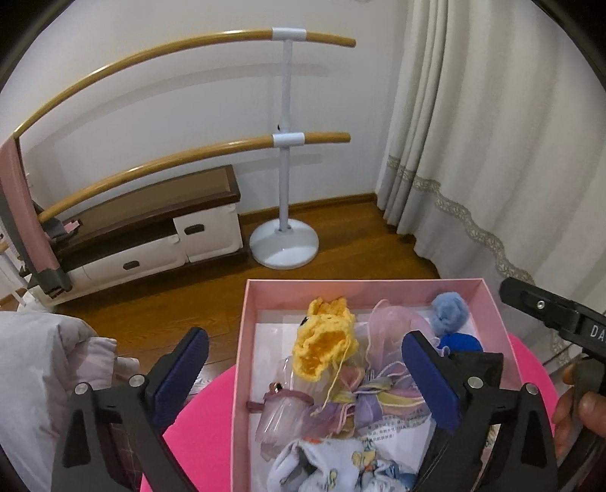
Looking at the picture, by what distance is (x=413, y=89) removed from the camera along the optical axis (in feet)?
3.108

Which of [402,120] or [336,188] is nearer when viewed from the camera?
[402,120]

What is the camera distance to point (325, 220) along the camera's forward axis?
1.592 m

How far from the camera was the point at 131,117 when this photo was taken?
2.274 ft

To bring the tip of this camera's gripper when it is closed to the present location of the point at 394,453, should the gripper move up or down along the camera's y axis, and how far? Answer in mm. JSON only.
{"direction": "down", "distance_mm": 159}

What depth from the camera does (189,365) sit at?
86 mm

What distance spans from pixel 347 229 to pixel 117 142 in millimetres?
1418

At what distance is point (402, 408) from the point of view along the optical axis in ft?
0.674

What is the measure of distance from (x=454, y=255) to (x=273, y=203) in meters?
1.041

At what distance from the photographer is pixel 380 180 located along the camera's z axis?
1555 mm

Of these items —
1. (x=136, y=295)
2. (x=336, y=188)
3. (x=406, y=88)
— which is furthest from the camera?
(x=336, y=188)

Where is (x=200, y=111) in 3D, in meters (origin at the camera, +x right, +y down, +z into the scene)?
(-0.471, -0.661, 0.827)

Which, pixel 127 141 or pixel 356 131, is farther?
pixel 356 131

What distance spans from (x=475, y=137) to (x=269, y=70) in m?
0.926

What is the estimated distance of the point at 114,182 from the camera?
27.85 inches

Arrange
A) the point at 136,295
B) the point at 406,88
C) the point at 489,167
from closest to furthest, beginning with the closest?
the point at 489,167 → the point at 406,88 → the point at 136,295

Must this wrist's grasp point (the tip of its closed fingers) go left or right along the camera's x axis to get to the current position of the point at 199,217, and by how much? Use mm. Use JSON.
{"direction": "left", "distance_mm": 446}

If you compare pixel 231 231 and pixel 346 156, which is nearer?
pixel 231 231

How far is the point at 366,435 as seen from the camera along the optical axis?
0.645 feet

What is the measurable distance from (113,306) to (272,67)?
1502 millimetres

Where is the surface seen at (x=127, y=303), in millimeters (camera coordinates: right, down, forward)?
(-1040, 227, 1099)

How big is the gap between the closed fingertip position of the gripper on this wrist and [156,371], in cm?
8.2

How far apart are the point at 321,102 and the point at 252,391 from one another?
47.88 inches

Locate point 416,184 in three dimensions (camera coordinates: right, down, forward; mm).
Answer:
(566, -417, 1143)

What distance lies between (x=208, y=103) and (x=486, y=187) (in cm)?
123.9

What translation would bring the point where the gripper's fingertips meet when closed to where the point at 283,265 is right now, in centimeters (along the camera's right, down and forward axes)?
(-13.0, -2.6, 112.0)

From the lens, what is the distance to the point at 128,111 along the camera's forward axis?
0.661m
